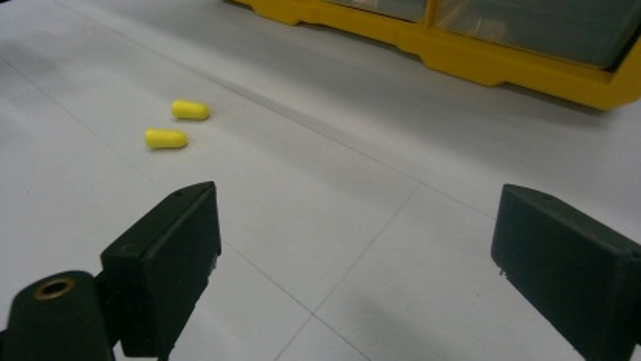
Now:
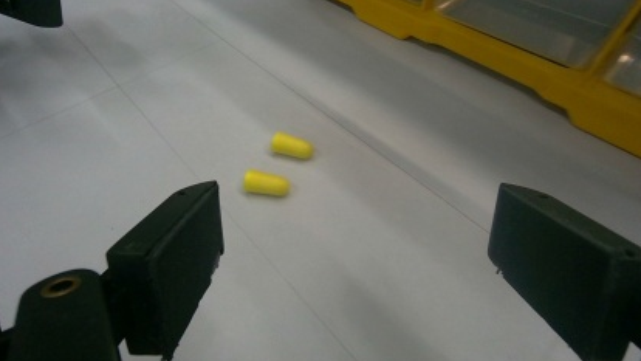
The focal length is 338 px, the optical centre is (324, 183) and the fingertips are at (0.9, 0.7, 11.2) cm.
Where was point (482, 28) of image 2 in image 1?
[348, 3]
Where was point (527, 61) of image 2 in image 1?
[383, 22]
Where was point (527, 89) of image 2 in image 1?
[390, 46]
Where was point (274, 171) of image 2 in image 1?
[172, 128]
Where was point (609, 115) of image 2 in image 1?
[447, 53]
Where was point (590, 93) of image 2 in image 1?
[431, 38]
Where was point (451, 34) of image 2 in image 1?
[326, 12]
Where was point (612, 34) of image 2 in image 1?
out of view
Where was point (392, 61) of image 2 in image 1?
[284, 42]
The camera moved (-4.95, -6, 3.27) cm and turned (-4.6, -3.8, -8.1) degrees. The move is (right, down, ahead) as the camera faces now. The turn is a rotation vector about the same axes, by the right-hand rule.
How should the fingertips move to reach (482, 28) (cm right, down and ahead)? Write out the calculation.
Same point in image 1: (348, 3)
Lens distortion: small
Without the rotation = (348, 3) rotated by (4.6, 3.8, 8.1) degrees = (401, -28)
Shift in x = 401 - 482 = -81 px
Pixels from centre = 401 - 324 = 77 px
Depth = (focal length · move right - pixels from centre · move ahead) / shift = (338 · (-4.95) - 77 · 3.27) / (-81) = (-1673.1 - 251.79) / (-81) = -1924.89 / (-81) = 23.8 cm
Right of the camera ≈ 11.2 cm
Down from the camera ≈ -11.0 cm
Offset = (right, down, depth) - fingertips = (11.2, -11.0, 23.8) - (0.9, 0.7, 11.2) = (10.3, -11.7, 12.6) cm
Between the fingers? no
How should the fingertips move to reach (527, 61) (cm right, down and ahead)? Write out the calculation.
Same point in image 1: (383, 22)
Lens distortion: small
Without the rotation = (383, 22) rotated by (4.6, 3.8, 8.1) degrees = (435, -3)
Shift in x = 435 - 527 = -92 px
Pixels from centre = 435 - 324 = 111 px
Depth = (focal length · move right - pixels from centre · move ahead) / shift = (338 · (-4.95) - 111 · 3.27) / (-92) = (-1673.1 - 362.97) / (-92) = -2036.07 / (-92) = 22.1 cm
Right of the camera ≈ 13.4 cm
Down from the camera ≈ -8.1 cm
Offset = (right, down, depth) - fingertips = (13.4, -8.1, 22.1) - (0.9, 0.7, 11.2) = (12.5, -8.8, 10.9) cm
Between the fingers? no
